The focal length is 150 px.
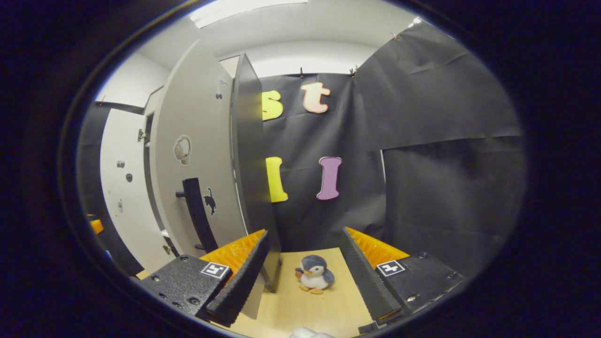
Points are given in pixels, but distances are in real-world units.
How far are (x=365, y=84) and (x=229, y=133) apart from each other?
0.919 metres

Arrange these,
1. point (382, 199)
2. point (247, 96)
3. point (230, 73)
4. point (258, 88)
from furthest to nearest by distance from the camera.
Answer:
point (382, 199)
point (258, 88)
point (247, 96)
point (230, 73)

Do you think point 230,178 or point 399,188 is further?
point 399,188

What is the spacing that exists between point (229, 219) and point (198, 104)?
0.295m

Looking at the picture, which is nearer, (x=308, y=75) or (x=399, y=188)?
(x=399, y=188)

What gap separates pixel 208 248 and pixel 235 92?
0.434 meters

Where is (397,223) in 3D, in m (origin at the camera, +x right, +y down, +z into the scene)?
(0.527, 0.314, 0.646)

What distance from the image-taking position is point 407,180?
58.0 centimetres

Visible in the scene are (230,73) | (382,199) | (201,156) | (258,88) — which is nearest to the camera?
(201,156)

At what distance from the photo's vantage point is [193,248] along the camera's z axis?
160 millimetres

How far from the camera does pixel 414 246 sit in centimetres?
49.5

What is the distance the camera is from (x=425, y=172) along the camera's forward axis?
0.471 meters

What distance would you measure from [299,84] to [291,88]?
6.6 centimetres

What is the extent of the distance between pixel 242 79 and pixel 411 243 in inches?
42.49

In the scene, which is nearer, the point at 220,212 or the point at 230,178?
the point at 220,212

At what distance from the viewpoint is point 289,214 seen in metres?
0.915

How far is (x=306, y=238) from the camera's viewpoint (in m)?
0.928

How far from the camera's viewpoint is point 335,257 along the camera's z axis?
2.321 feet

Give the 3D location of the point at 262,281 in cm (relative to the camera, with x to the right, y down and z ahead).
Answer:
(-13.5, 43.3, 37.7)

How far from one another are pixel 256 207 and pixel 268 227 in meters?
0.155

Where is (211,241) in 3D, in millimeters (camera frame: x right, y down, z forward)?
(-126, 111, 163)

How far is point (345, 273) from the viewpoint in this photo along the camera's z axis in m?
0.543

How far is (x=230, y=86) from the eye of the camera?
0.345m
